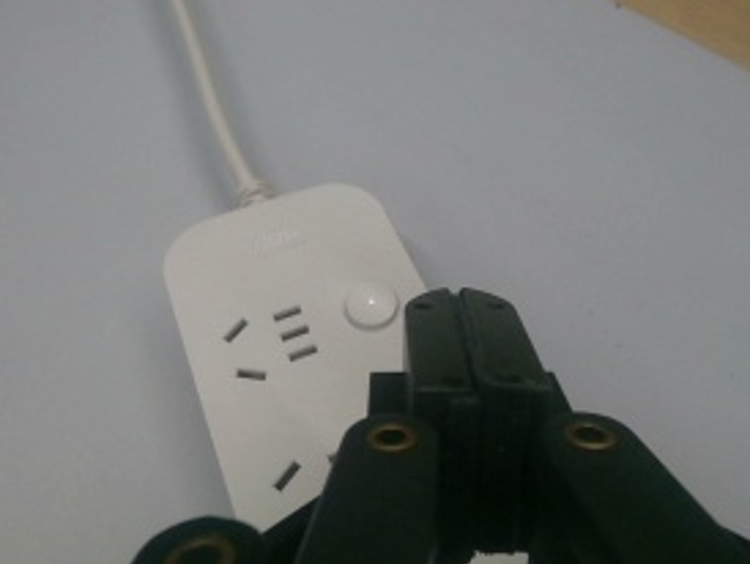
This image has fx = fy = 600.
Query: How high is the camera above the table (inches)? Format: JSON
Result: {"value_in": 6.9}
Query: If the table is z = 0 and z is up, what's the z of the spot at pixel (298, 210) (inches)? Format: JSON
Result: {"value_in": 1.3}
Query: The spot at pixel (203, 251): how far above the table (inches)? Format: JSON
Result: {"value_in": 1.2}
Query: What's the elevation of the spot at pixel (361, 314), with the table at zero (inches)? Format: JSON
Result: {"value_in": 1.3}
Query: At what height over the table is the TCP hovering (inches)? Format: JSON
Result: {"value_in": 2.9}
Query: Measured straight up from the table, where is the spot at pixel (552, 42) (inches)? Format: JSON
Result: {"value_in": 0.0}
